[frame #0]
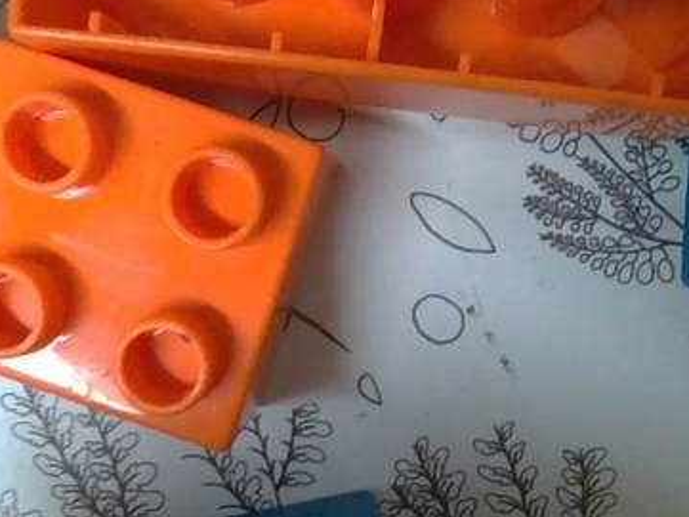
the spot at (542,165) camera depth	8.7 cm.
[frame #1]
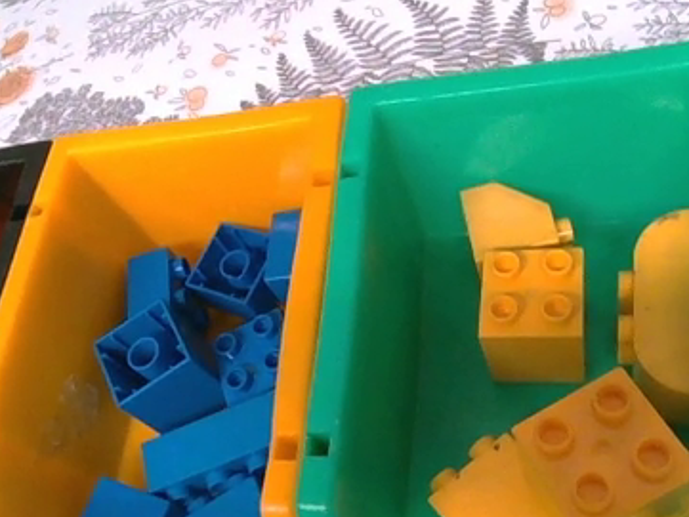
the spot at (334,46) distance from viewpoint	38.7 cm.
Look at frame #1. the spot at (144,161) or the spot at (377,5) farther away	The spot at (377,5).
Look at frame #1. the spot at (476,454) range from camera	22.2 cm.
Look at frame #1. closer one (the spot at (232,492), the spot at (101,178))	The spot at (232,492).
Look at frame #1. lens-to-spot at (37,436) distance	25.1 cm.
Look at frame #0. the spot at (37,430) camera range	9.2 cm.
